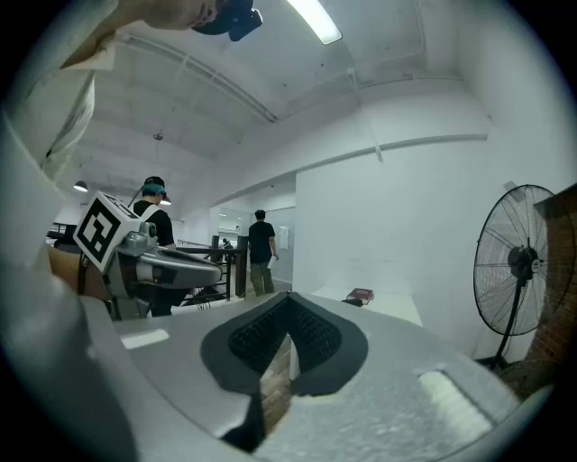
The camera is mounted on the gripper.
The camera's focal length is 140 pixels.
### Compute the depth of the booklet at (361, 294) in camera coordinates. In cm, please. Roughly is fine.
About 87 centimetres.

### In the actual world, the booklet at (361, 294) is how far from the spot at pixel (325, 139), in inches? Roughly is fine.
About 63 inches.

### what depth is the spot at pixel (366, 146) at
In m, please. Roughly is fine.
About 1.11 metres.

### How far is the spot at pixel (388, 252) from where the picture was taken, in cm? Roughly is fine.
About 98 centimetres.

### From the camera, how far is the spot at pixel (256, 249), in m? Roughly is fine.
About 2.20 metres.

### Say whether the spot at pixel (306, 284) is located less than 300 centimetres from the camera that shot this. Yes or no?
Yes.

